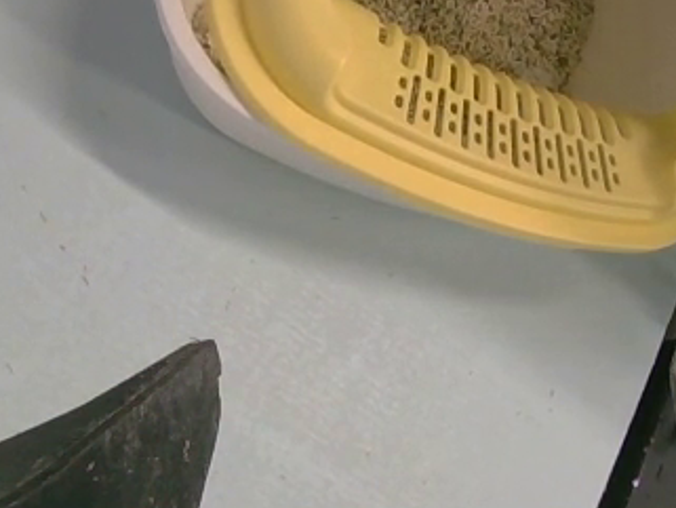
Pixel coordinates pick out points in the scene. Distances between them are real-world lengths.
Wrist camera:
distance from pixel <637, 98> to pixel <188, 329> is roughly 260 millimetres
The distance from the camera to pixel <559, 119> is 364 millimetres.
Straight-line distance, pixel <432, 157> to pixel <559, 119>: 74 millimetres.
